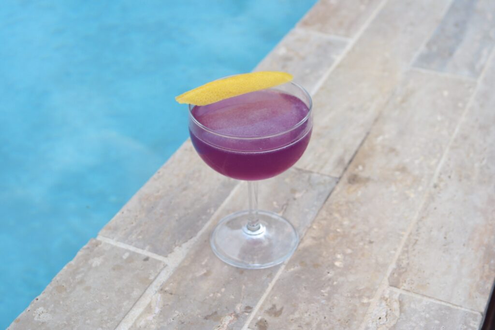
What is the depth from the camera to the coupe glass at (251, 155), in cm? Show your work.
Edges: (254, 91), (254, 269)
Physical size across the view ~ 15.5 cm
Apparent size = 269 - 91 = 178 px
Focal length ~ 800 px
Depth = focal length * physical size / apparent size = 800 * 15.5 / 178 = 69.7 cm
